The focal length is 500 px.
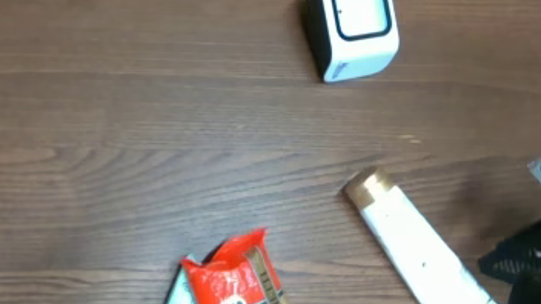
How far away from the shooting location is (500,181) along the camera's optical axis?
2.111ft

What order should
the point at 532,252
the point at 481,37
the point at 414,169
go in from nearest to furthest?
the point at 532,252 → the point at 414,169 → the point at 481,37

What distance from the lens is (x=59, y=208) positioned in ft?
1.62

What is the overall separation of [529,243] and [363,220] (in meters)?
0.17

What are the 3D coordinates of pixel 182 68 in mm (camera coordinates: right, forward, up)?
(-104, 575, 98)

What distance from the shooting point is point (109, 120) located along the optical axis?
53.4cm

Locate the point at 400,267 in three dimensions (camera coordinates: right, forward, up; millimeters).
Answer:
(141, 567, -126)

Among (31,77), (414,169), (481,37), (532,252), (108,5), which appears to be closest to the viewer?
(532,252)

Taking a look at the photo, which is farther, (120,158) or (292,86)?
(292,86)

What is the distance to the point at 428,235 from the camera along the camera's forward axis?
1.906ft

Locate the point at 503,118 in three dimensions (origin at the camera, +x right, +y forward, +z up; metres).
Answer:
(0.305, 0.675, 0.045)

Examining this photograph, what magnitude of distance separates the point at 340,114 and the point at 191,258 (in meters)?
0.25

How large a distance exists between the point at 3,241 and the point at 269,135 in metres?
0.30

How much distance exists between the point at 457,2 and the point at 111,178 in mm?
535

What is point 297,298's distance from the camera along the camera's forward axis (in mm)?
534

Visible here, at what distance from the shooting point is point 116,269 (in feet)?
1.62

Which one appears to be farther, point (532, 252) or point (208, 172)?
point (208, 172)

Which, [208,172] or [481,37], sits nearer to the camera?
[208,172]

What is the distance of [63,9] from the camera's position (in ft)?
1.83

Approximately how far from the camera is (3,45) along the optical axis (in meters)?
0.53

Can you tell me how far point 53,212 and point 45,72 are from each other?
0.16 m

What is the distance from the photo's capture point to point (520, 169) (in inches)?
25.86

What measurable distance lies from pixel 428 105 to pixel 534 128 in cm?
15.5
